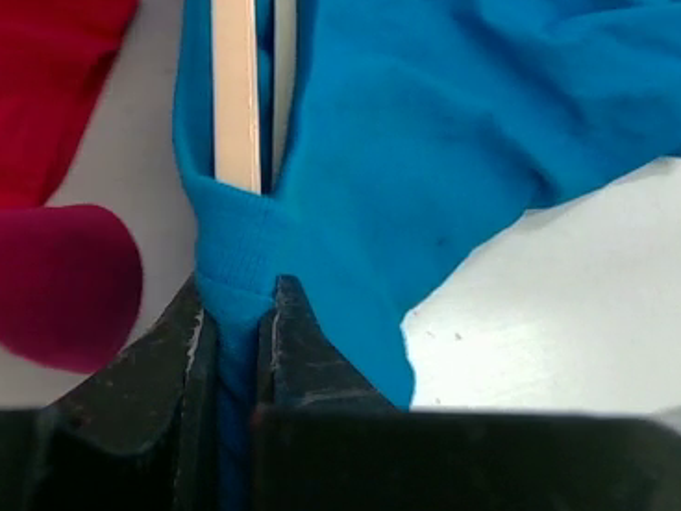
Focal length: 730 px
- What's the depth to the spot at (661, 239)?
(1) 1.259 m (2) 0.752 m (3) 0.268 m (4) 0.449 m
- 4
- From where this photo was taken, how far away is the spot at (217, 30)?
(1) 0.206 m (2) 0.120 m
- 2
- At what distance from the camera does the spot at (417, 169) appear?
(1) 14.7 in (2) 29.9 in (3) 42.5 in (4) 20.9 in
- 1
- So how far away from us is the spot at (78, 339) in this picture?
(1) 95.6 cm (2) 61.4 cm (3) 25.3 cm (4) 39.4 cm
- 3
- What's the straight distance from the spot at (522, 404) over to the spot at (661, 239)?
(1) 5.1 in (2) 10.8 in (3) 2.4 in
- 1
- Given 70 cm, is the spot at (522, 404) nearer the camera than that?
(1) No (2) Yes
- 2
